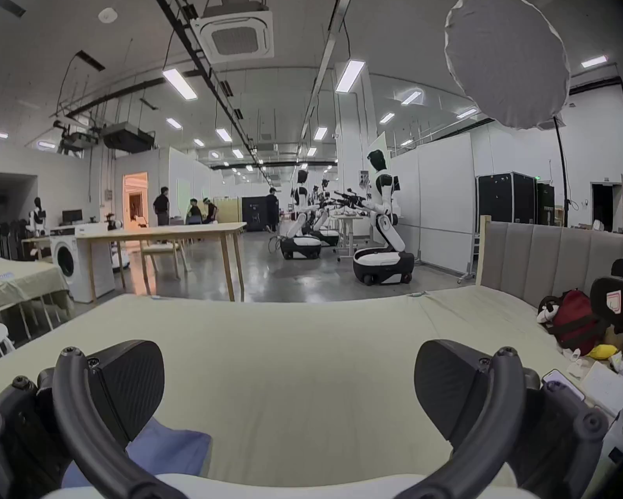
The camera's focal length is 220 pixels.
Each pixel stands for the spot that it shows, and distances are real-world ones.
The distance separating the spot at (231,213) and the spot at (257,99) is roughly 4.31 m.
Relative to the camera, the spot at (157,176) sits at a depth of 5.48 m.
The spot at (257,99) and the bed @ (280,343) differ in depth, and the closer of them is the bed @ (280,343).
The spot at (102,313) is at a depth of 0.67 m.
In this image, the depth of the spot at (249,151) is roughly 7.49 m.
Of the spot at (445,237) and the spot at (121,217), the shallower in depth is the spot at (445,237).
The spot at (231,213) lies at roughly 7.43 m from the camera.
